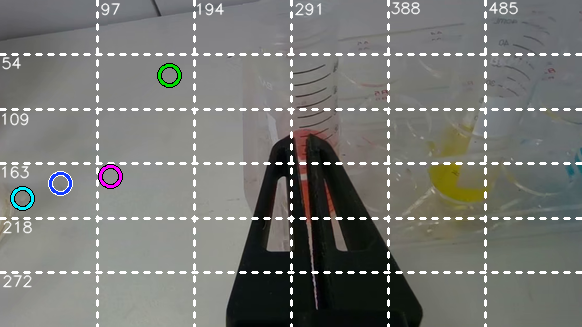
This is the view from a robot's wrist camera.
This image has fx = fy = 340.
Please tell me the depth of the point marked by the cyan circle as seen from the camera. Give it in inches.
8.9
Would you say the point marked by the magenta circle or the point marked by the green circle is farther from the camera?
point marked by the green circle
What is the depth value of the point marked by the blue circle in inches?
9.0
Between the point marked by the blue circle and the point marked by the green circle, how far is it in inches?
4.7
